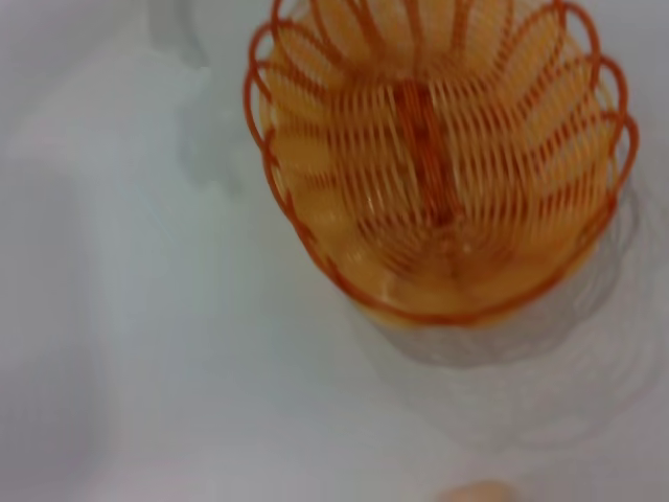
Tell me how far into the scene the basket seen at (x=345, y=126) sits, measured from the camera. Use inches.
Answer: 10.8
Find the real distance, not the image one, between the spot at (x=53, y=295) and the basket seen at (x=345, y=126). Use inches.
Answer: 5.8
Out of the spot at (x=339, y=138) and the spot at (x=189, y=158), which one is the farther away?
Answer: spot at (x=189, y=158)
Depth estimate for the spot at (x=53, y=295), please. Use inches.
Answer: 11.0
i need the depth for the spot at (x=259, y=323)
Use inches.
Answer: 10.5
